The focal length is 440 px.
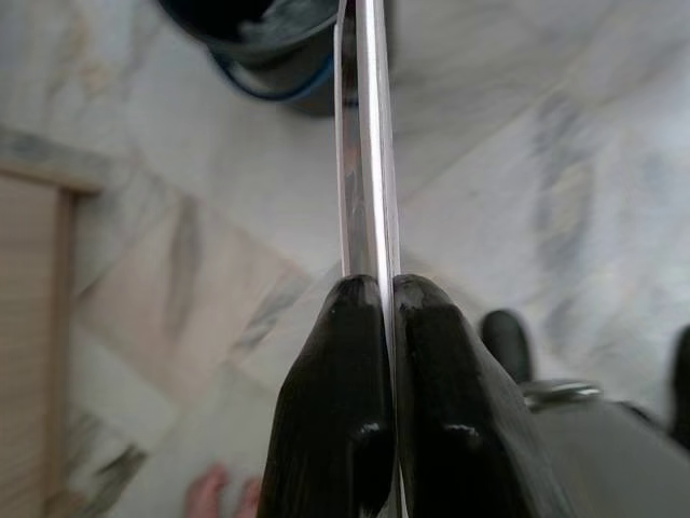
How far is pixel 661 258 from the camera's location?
2.077ft

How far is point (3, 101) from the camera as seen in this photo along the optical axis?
88.6cm

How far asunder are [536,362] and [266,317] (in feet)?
1.423

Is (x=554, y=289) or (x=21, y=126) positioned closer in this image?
(x=554, y=289)

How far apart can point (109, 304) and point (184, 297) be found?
0.173 m

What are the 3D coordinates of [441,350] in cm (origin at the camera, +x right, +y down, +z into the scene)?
(1.4, 1.4, 6.6)

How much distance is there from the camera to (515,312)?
66.3 cm

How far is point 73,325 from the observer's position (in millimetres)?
858

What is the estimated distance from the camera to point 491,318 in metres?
0.651

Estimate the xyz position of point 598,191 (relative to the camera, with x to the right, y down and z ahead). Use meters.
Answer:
(0.376, -0.102, 0.654)

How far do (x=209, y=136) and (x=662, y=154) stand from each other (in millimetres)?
748

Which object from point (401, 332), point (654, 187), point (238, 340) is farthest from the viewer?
point (238, 340)

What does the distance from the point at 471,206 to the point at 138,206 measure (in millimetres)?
613

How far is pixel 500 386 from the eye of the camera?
62mm

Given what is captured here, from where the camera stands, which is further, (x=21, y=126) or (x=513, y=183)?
(x=21, y=126)

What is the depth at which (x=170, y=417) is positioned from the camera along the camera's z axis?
0.807 metres

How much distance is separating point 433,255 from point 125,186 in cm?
60.0

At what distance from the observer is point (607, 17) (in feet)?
2.199

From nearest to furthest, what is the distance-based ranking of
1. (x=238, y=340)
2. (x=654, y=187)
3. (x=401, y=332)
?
(x=401, y=332), (x=654, y=187), (x=238, y=340)

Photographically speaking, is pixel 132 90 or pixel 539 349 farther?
pixel 132 90

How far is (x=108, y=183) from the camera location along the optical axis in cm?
84.6

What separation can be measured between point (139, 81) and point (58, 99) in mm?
179

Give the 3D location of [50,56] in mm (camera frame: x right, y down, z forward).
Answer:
(-602, -408, 872)
